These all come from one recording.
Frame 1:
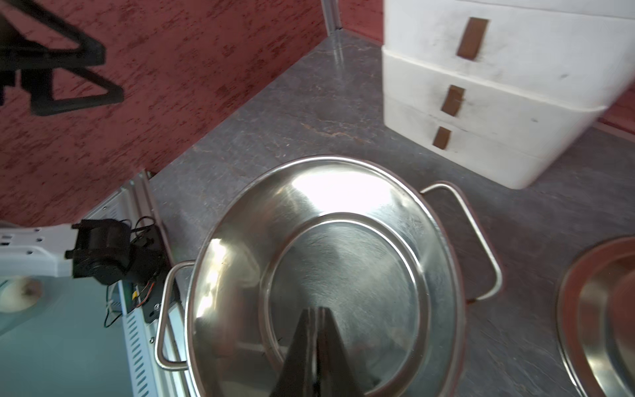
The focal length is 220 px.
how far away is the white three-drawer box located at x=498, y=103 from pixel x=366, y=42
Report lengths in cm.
approx. 47.1 centimetres
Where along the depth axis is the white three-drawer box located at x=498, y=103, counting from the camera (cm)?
approx. 27.7 centimetres
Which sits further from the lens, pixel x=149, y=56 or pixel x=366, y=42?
pixel x=366, y=42
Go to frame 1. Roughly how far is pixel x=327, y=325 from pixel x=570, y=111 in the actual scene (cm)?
approx. 32.9 centimetres
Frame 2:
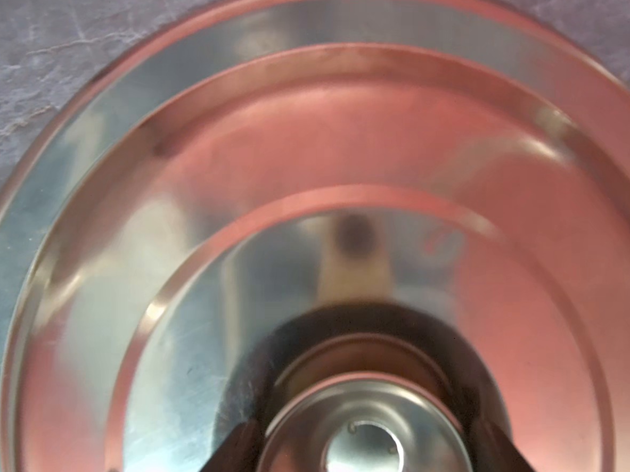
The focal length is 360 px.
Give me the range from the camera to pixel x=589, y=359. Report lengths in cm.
approx. 9.5 centimetres
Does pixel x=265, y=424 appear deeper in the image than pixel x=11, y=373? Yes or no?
no
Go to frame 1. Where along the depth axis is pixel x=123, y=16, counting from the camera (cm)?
approx. 45.3 centimetres
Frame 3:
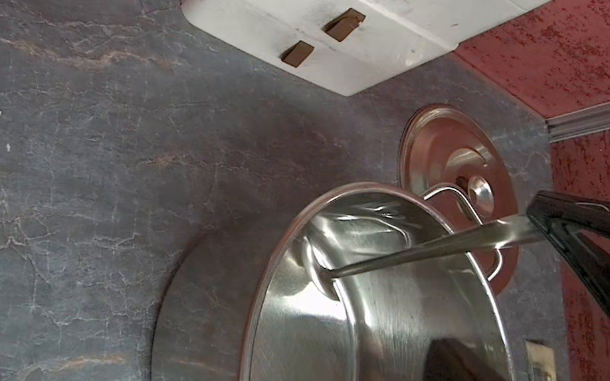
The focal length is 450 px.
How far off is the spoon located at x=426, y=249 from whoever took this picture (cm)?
approx. 41.0 centimetres
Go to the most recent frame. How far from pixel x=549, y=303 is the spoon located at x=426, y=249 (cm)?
approx. 51.9 centimetres
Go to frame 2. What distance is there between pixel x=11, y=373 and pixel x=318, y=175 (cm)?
approx. 12.0 centimetres
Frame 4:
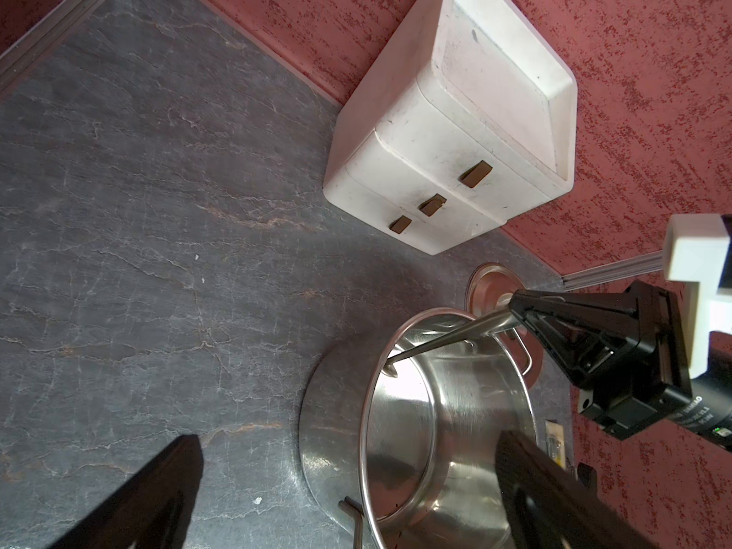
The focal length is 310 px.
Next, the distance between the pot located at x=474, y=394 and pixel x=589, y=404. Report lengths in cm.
approx. 24.4 centimetres
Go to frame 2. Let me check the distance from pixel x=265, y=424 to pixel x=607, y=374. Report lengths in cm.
approx. 10.0 centimetres
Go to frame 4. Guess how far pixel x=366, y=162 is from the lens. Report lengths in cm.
approx. 42.5 centimetres
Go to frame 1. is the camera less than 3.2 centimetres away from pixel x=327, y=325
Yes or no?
no
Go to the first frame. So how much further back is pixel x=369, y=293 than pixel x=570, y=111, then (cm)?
approx. 10.7 centimetres
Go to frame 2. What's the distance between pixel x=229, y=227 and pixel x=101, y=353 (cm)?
approx. 5.8 centimetres
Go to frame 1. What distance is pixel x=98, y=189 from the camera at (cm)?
approx. 60.4 centimetres
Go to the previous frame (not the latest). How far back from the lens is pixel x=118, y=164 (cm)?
approx. 40.1 centimetres
